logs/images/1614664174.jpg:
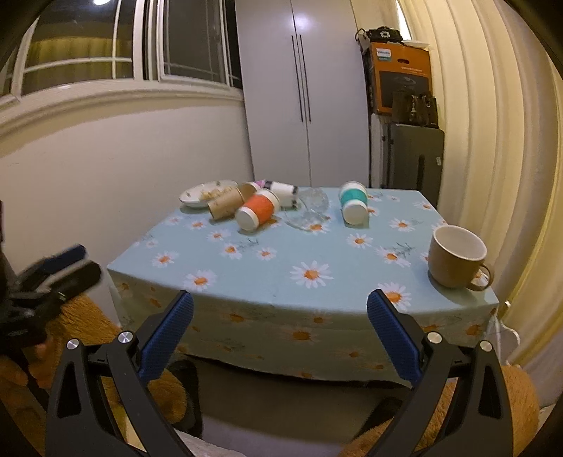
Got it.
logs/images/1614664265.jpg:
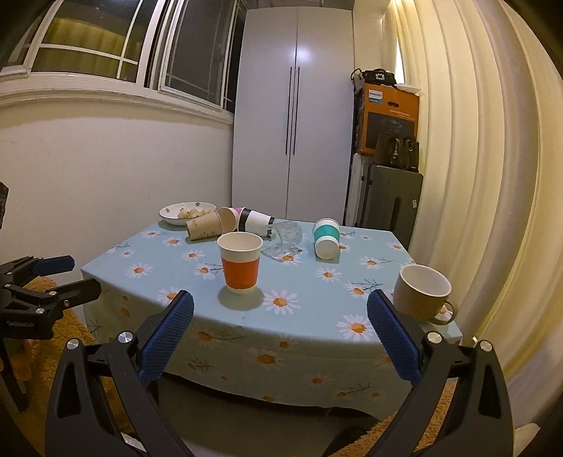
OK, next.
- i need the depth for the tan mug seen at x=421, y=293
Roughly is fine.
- Roughly 26 centimeters.
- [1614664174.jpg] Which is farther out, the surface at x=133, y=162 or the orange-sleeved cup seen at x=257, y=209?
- The surface at x=133, y=162 is the farther one.
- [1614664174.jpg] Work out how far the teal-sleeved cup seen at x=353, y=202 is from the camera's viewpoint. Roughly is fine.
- It's about 44 centimeters away.
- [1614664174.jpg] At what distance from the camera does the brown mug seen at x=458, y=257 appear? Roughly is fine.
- Roughly 21 centimeters.
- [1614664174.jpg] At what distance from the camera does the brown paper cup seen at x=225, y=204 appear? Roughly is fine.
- The camera is 53 centimeters from the brown paper cup seen at x=225, y=204.
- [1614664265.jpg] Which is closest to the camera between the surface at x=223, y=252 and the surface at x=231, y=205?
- The surface at x=223, y=252 is closer.
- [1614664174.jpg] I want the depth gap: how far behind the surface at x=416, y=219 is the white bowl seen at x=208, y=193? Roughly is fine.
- By about 22 centimeters.
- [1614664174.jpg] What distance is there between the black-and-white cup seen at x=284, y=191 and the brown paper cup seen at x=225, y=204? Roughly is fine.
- It's about 15 centimeters.
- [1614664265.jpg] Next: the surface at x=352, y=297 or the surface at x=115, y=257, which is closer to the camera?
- The surface at x=352, y=297 is closer to the camera.
